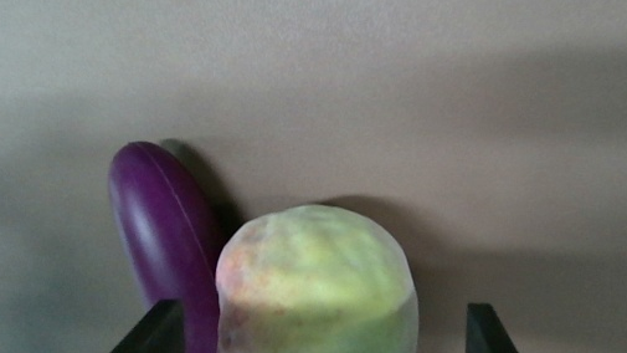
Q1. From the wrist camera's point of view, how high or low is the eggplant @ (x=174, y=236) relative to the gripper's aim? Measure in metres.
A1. Up: 0.020 meters.

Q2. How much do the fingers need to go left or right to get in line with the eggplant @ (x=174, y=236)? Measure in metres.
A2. Left: 0.060 meters.

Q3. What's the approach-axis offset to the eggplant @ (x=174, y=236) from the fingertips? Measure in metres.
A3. 0.022 meters.

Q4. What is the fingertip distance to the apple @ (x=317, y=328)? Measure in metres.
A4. 0.031 meters.

